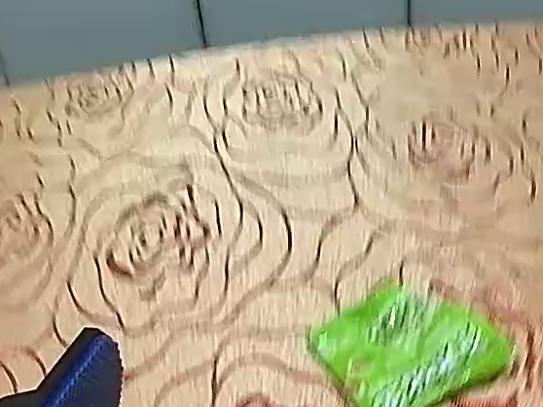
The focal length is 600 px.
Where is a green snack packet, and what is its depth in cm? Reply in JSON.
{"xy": [399, 352], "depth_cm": 22.0}
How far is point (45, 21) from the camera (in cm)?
88.3
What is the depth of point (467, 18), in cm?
108.5
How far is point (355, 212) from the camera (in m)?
0.304
